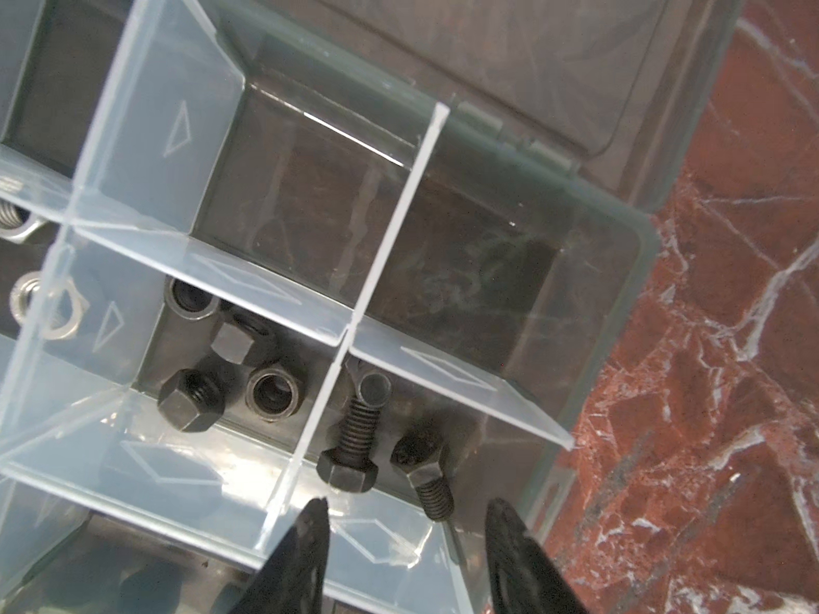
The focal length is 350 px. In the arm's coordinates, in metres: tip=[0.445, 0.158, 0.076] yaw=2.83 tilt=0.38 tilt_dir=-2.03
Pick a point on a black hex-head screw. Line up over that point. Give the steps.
Black hex-head screw: at (344, 467)
Where the gripper would land: (391, 421)
Error right in the picture ≈ -0.019 m
Error up in the picture ≈ -0.007 m
Picture right, in the arm's axes = (cos(yaw), sin(yaw)) = (cos(2.83), sin(2.83)) = (-0.952, 0.307)
Picture up, in the arm's axes = (-sin(yaw), cos(yaw)) = (-0.307, -0.952)
Move = error right * picture right + error up * picture up = -0.019 * (-0.952, 0.307) + (-0.007) * (-0.307, -0.952) = (0.020, 0.001) m
Target = tip + move = (0.445, 0.158) + (0.020, 0.001) = (0.465, 0.159) m
Distance to move = sqrt(0.020^2 + 0.001^2) = 0.02002 m
Lined up before moving (within 0.02 m)? 0.02002 >= 0.02, so no
